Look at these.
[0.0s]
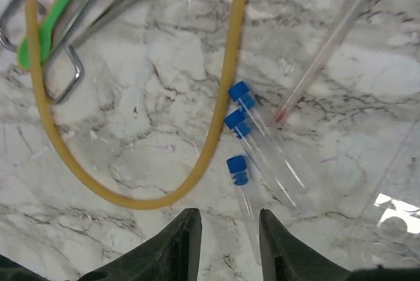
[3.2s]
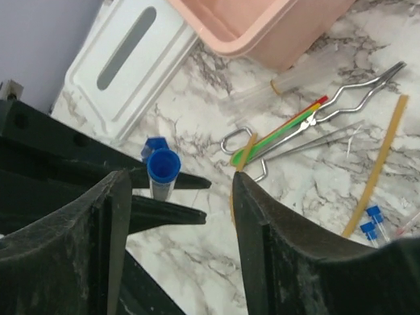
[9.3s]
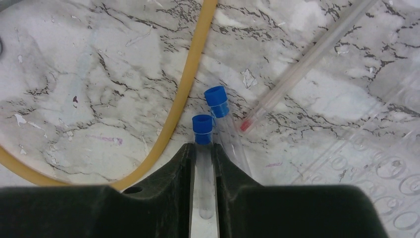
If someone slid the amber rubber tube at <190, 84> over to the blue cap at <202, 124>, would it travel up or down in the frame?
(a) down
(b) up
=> a
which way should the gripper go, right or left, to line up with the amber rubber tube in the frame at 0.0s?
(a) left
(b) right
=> a
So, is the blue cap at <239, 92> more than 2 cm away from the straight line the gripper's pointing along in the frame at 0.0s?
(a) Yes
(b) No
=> b
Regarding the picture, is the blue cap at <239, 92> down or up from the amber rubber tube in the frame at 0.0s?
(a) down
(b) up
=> b
